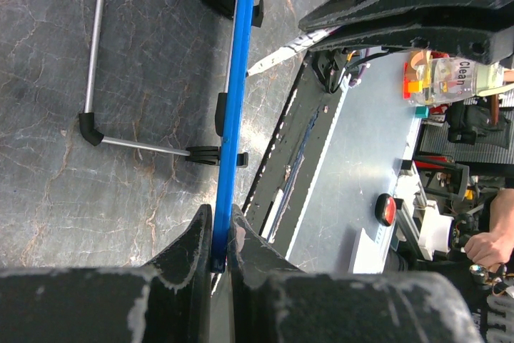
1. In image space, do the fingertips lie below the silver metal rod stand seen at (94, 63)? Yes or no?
yes
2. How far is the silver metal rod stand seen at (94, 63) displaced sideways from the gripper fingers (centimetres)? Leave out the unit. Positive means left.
9.4
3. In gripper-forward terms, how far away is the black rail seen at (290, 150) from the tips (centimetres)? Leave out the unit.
21.6
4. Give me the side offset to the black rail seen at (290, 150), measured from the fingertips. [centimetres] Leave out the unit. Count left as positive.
-9.8
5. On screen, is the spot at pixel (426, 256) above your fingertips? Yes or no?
no
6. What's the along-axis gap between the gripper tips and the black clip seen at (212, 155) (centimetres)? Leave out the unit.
13.1
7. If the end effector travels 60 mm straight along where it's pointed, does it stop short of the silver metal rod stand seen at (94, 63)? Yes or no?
yes
